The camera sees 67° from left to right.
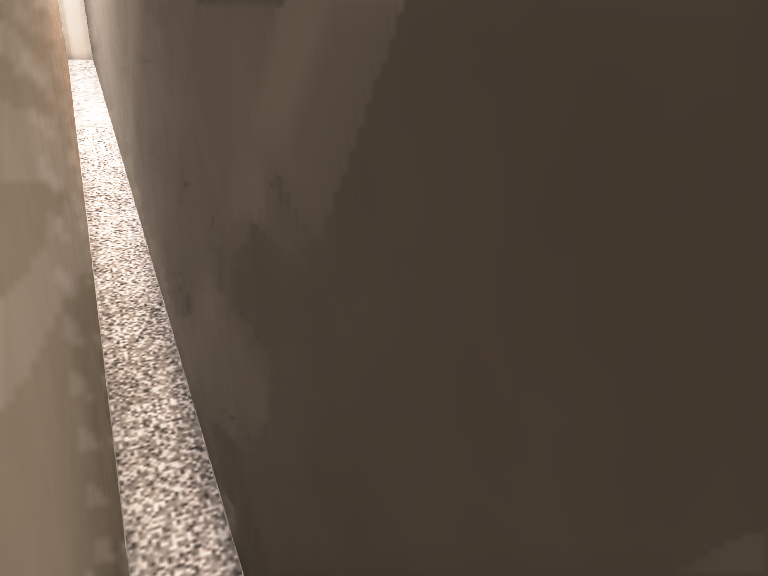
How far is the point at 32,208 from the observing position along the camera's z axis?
17.19 inches

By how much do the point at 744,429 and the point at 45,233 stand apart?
1.758 ft

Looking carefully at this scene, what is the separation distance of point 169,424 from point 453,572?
1.031 m

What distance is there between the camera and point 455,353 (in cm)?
22.3

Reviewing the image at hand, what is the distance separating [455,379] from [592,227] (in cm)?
9.5

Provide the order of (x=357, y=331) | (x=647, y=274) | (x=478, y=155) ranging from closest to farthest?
(x=647, y=274) < (x=478, y=155) < (x=357, y=331)

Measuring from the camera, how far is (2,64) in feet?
1.322

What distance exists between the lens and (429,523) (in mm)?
267

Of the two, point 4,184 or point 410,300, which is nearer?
point 410,300

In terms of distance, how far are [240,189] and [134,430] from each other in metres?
0.813

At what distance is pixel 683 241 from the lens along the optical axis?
12.8cm

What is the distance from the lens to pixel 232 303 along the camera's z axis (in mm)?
634

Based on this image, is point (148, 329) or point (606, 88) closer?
point (606, 88)

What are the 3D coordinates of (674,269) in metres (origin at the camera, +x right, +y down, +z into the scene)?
(0.066, -0.004, 0.131)

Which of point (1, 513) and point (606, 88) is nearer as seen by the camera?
point (606, 88)

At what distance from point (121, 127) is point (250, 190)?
6.240 feet

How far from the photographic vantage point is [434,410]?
0.806 ft

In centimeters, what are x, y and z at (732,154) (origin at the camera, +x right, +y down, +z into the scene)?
(6.9, -2.7, 11.5)

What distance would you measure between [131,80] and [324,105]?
4.252ft

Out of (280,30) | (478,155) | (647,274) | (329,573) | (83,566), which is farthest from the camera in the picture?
(329,573)

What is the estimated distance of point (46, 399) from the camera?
0.344m

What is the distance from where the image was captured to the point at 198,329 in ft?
3.107

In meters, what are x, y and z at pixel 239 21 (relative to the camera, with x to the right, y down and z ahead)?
(-0.108, -0.199, 0.431)
